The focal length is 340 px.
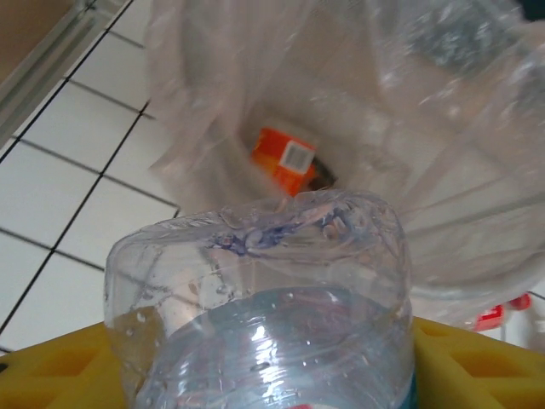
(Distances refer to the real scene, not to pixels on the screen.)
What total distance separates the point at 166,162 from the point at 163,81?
0.04 meters

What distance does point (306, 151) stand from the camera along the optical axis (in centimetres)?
32.6

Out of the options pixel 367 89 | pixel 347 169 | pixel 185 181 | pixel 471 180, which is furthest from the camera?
pixel 347 169

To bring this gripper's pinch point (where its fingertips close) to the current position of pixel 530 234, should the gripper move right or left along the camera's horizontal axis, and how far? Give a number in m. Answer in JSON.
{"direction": "right", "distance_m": 0.164}

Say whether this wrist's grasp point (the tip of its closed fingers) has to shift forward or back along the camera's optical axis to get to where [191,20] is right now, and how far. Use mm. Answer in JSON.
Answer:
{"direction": "forward", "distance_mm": 68}

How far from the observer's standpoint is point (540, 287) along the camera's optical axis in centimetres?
54.4

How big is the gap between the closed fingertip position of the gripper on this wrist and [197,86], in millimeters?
110

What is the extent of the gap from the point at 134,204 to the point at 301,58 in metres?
0.25

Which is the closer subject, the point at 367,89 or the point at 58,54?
the point at 367,89

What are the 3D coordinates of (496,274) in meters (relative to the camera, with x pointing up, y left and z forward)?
(-0.039, -0.129, 0.191)

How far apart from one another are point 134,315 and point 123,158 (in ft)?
1.27

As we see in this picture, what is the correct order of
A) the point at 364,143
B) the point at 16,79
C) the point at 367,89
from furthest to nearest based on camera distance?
1. the point at 16,79
2. the point at 364,143
3. the point at 367,89

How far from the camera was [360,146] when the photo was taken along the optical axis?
33.7 centimetres

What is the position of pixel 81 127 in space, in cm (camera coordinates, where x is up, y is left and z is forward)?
(9.7, 23.4, 41.2)

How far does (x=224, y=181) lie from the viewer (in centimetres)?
13.7

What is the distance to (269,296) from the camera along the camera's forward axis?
66 millimetres

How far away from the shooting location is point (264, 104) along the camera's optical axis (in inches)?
13.31

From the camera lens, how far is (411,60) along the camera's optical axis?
0.27 m

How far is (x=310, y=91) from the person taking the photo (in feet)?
1.04

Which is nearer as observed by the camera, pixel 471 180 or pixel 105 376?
pixel 105 376

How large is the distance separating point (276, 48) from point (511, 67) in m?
0.17

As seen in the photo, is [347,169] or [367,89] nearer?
[367,89]

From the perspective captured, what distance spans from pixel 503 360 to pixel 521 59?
25.6 cm

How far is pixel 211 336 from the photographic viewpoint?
0.06 metres

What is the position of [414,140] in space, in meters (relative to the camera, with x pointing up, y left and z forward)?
(0.057, -0.124, 0.291)

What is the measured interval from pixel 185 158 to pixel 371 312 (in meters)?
0.10

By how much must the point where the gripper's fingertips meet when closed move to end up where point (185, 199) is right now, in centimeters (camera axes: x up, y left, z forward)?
(3.7, 3.8, 5.2)
